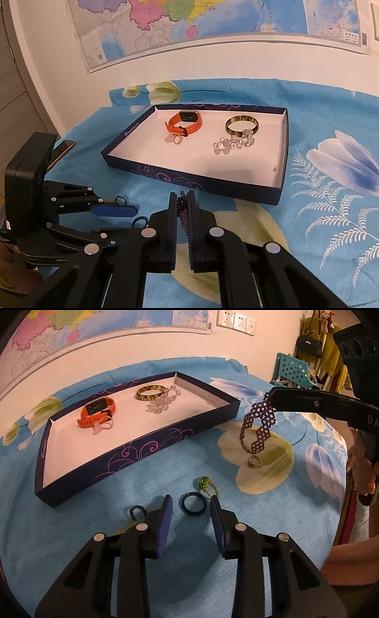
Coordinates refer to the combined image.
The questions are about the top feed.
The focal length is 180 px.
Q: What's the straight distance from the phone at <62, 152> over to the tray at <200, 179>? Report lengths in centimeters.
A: Approximately 40.2 cm.
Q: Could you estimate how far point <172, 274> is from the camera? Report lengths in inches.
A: Around 6.1 in.
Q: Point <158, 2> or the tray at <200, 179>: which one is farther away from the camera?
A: point <158, 2>
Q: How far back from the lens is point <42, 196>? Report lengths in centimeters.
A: I'd say 16.0 cm.
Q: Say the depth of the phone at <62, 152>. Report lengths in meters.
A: Approximately 0.404 m.
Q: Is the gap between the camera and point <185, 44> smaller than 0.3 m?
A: No.
